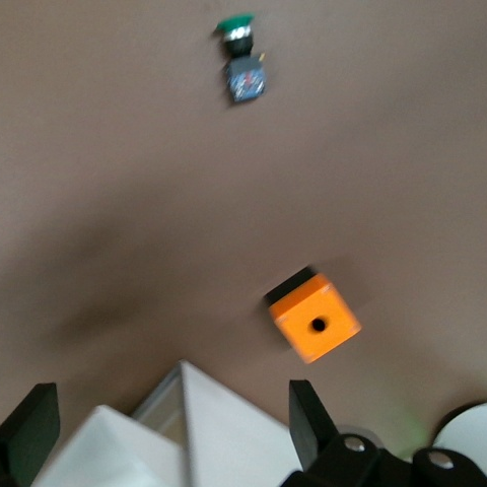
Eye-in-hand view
How far does the green cap at column 230, row 24 lie from the point of view of this shot in centimeters? Reply in plain English. About 38.6 cm.
How far away does the orange box at column 309, row 311 sit from the point where this was shot in centimeters? Reply in plain English. Close to 45.3 cm.
Determine the physical width of the orange box at column 309, row 311. I need it in centimeters. Reply in plain English. 7.8 cm
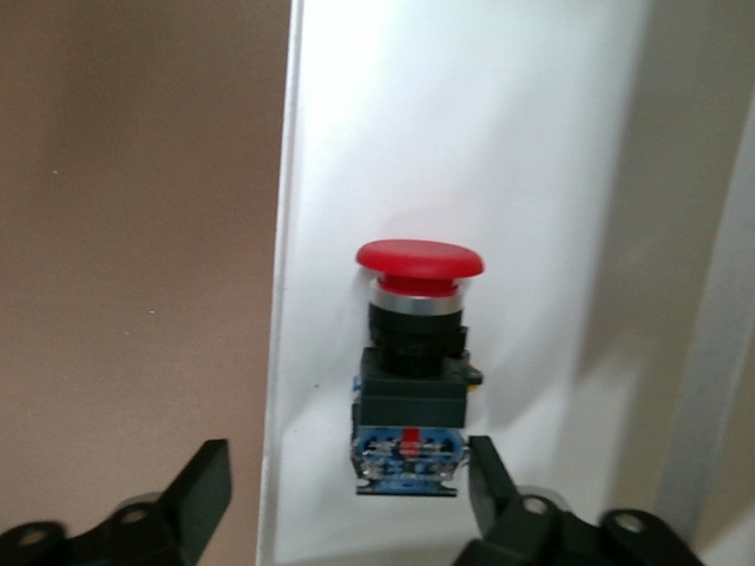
How far does the red cap at column 418, row 268 lie from the point of view of this shot in centimeters? Reply in plain English. About 19.1 cm.
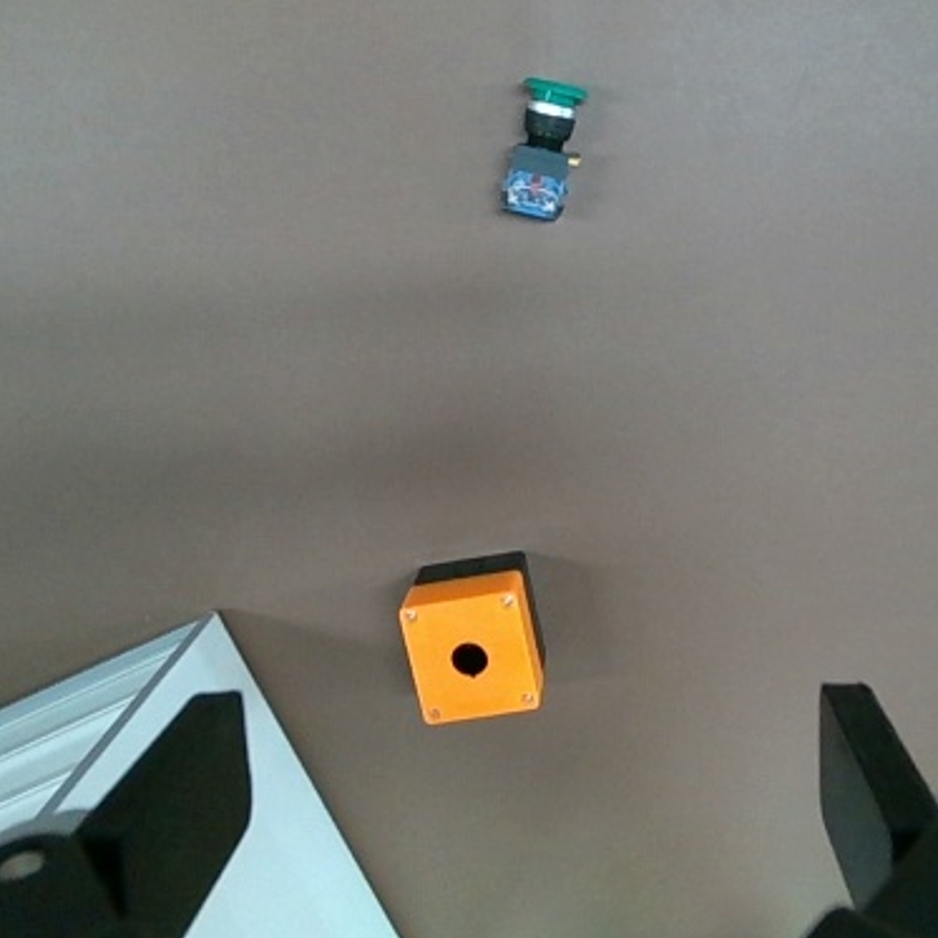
How far does the orange box at column 474, row 642 lie from the point of view of this shot in centimeters? Reply in plain English. About 58.3 cm.
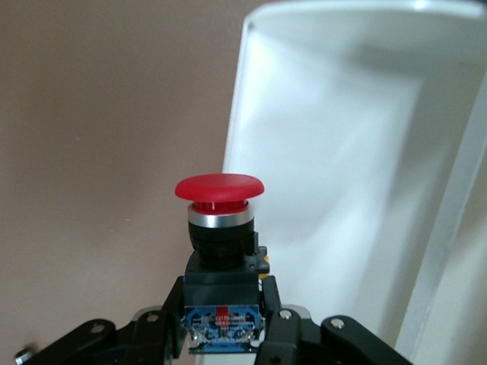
How far does the red cap at column 215, row 193 lie from the point of view of this shot in centimeters? Reply in plain English. About 12.1 cm.
